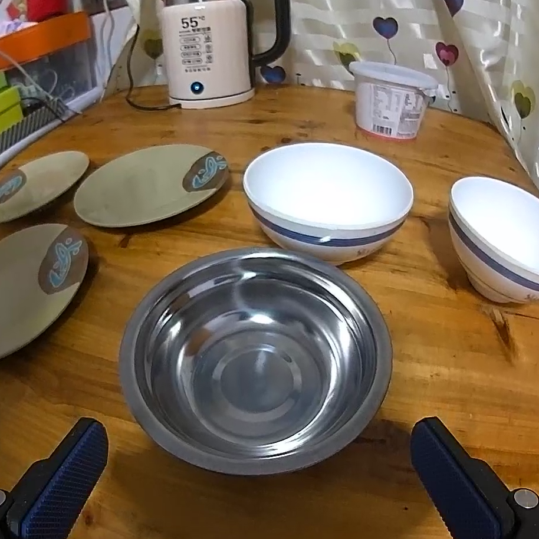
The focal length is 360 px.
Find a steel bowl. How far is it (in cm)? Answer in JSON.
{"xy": [255, 361], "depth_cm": 20.5}
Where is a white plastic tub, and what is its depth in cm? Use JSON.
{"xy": [393, 97], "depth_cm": 35.9}
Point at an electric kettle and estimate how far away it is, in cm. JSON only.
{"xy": [206, 17], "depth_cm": 38.6}
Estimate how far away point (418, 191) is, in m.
0.33
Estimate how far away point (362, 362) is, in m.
0.17
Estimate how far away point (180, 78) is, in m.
0.47
